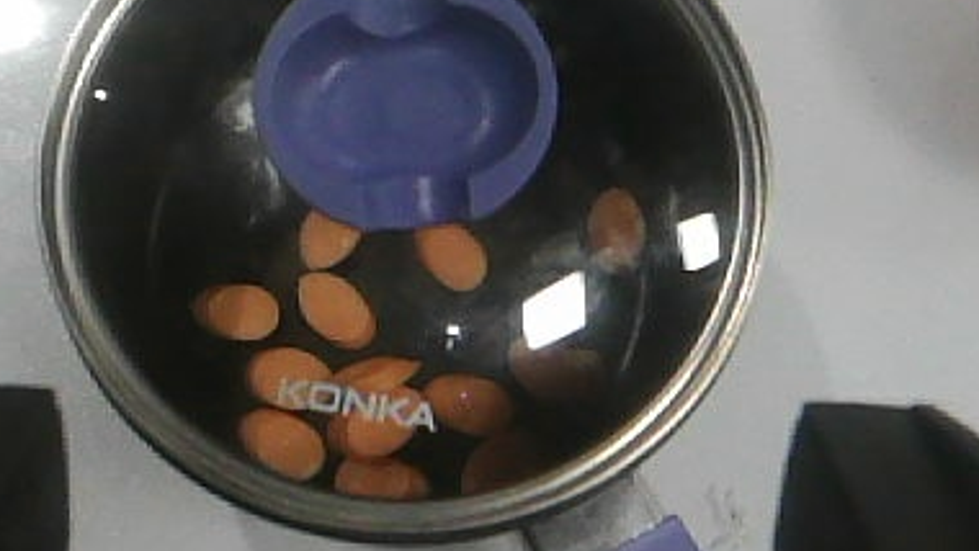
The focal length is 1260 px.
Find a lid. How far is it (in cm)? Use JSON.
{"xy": [403, 176], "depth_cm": 25.1}
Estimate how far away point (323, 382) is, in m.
0.359
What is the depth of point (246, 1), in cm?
33.9
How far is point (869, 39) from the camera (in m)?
0.407
